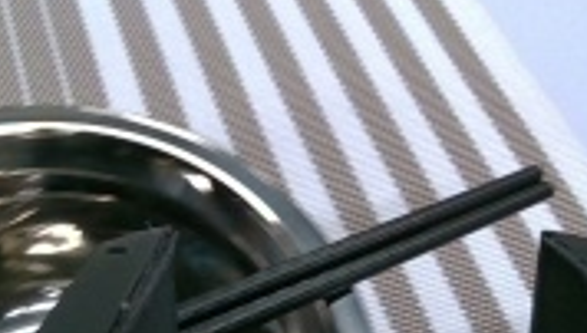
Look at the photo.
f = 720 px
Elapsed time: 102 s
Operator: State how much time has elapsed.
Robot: 102 seconds
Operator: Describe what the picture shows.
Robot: A pair of black chopsticks lies across the rim of a shiny metallic bowl on a brown-and-white striped cloth or mat, with dark gripper parts at the lower edges of the view.
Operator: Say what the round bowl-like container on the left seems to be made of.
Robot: It seems to be made of shiny, polished metal.
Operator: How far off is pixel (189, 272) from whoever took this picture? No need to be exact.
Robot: 173 millimetres.
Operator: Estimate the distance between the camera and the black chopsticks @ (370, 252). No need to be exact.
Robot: 149 millimetres.
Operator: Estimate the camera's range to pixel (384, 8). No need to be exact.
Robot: 285 millimetres.
